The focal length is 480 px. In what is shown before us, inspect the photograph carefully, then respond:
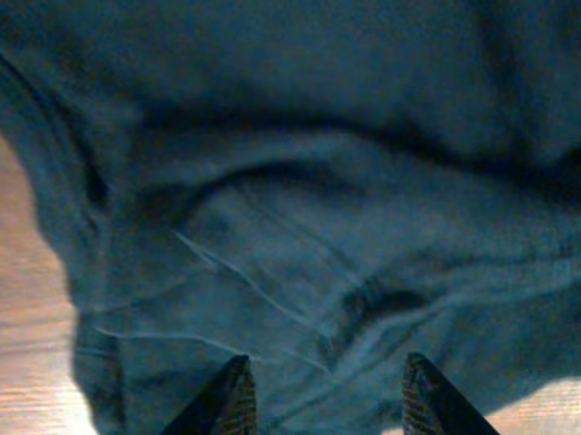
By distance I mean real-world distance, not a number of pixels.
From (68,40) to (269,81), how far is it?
7.0 centimetres

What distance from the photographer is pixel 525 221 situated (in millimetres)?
133

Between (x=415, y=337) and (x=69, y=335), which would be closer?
(x=415, y=337)

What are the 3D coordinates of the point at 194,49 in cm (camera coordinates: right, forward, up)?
(-3.0, 15.3, 5.3)

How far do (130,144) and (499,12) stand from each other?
0.121m

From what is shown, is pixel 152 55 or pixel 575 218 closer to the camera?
pixel 575 218

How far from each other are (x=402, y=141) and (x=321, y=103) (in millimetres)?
28

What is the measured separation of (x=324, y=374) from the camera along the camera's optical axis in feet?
0.531

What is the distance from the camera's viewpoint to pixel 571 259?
5.27 inches

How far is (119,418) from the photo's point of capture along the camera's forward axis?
191mm

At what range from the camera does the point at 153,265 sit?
159 millimetres

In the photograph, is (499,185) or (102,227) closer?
(499,185)

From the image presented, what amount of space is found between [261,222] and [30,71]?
3.77 inches

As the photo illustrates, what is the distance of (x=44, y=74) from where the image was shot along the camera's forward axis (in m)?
0.167

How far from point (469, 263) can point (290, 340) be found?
0.063m

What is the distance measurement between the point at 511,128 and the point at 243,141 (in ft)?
0.267

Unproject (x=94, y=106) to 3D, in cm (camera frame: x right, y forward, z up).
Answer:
(-6.5, 16.6, 3.7)

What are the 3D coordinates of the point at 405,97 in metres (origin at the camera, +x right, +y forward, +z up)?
(0.035, 0.142, 0.036)

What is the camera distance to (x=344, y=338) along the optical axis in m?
0.157

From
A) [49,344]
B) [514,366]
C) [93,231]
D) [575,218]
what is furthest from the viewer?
[49,344]

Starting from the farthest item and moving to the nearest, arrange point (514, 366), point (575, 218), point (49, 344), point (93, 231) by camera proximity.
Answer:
1. point (49, 344)
2. point (93, 231)
3. point (514, 366)
4. point (575, 218)

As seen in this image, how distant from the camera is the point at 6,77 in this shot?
170 mm

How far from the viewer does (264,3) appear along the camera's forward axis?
5.70 inches
